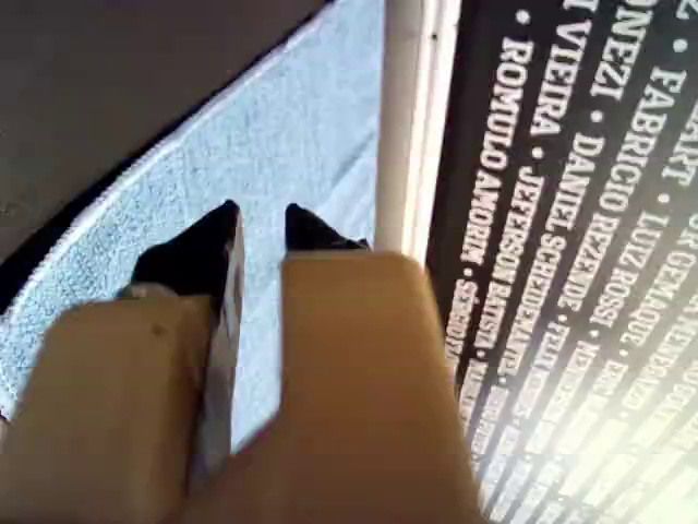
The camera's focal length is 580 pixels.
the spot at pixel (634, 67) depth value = 49 cm
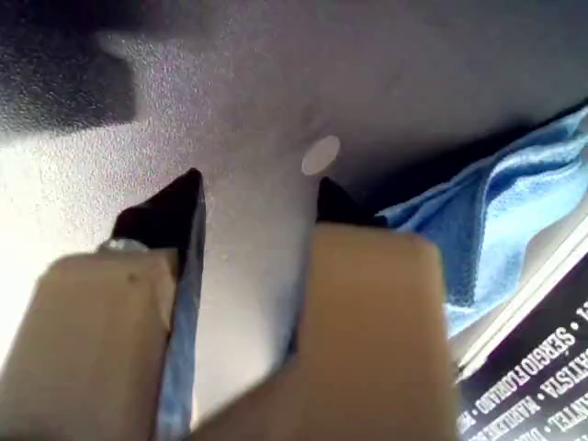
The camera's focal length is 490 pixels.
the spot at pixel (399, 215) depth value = 16 cm
